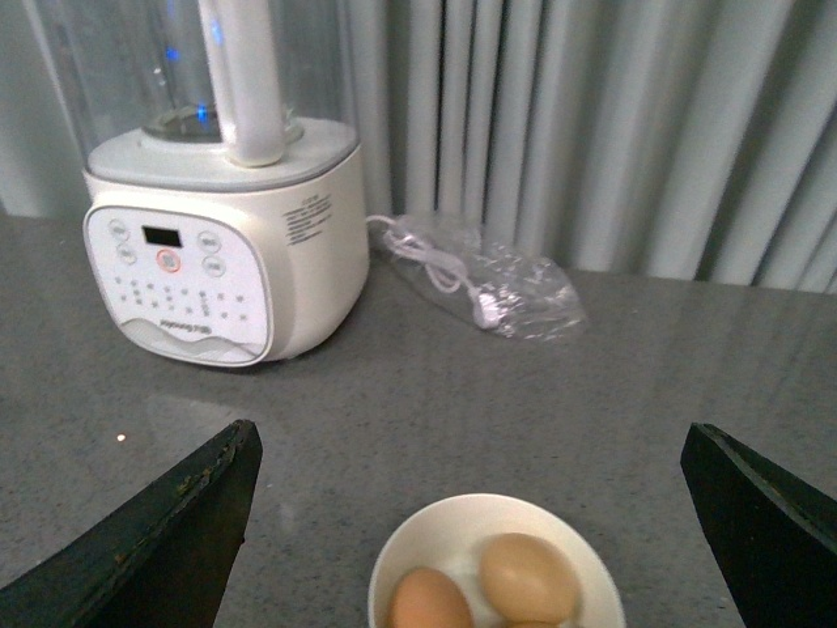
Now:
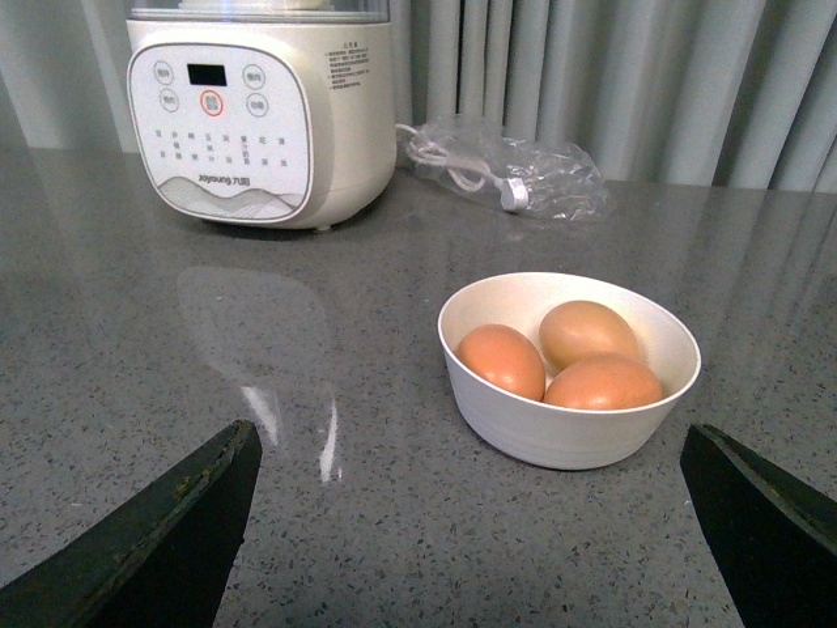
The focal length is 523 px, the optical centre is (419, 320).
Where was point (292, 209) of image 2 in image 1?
[254, 357]
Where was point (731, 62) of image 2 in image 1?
[716, 164]
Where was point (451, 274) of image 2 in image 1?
[412, 429]
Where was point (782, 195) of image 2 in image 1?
[764, 295]
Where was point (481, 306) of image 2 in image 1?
[426, 534]
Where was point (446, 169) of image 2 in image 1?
[423, 265]
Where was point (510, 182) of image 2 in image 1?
[482, 299]
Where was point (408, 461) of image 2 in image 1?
out of view
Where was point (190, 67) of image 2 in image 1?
[145, 228]
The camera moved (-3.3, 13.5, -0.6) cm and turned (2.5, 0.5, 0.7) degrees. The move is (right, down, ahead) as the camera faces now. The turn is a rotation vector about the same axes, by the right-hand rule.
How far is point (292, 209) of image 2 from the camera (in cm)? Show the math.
In image 1: (254, 357)
Lens distortion: small
With the camera's turn undone = (254, 357) rotated by (-2.5, -0.5, -0.7) degrees = (249, 382)
Parallax in y = 382 - 209 = 173 px
Pixels from centre = 382 - 320 = 62 px
Depth = (focal length · move down - pixels from centre · move ahead) / parallax = (523 · 13.5 - 62 · (-0.6)) / 173 = (7060.5 - (-37.2)) / 173 = 7097.7 / 173 = 41.0 cm
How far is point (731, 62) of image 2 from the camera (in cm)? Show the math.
In image 1: (716, 164)
Lens distortion: small
With the camera's turn undone = (716, 164) rotated by (-2.5, -0.5, -0.7) degrees = (705, 186)
Parallax in y = 186 - 62 = 124 px
Pixels from centre = 186 - 320 = -134 px
Depth = (focal length · move down - pixels from centre · move ahead) / parallax = (523 · 13.5 - (-134) · (-0.6)) / 124 = (7060.5 - 80.4) / 124 = 6980.1 / 124 = 56.3 cm
